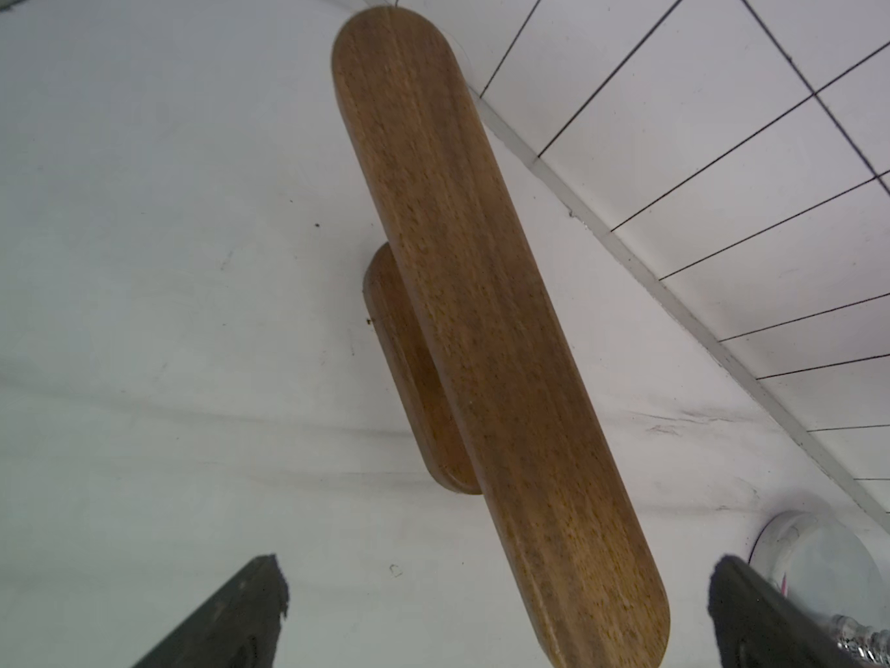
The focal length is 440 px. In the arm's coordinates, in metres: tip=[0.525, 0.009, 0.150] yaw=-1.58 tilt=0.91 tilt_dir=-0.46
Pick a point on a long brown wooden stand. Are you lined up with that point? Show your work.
Long brown wooden stand: at (467, 274)
Going straight down, the gripper lands at: (350, 528)
Offset right in the picture ≈ 0.013 m
Offset up in the picture ≈ 0.085 m
Picture right, in the arm's axes = (cos(yaw), sin(yaw)) = (cos(-1.58), sin(-1.58)) = (-0.009, -1.000)
Picture up, in the arm's axes = (-sin(yaw), cos(yaw)) = (1.000, -0.009)
Move = offset right × picture right + offset up × picture up = 0.013 × (-0.009, -1.000) + 0.085 × (1.000, -0.009) = (0.085, -0.014) m
Goal = tip + move = (0.525, 0.009) + (0.085, -0.014) = (0.610, -0.005) m
Length of the move = √(0.085² + (-0.014)²) = 0.086 m
Lined up (within 0.02 m)? 0.086 ≥ 0.02, so no
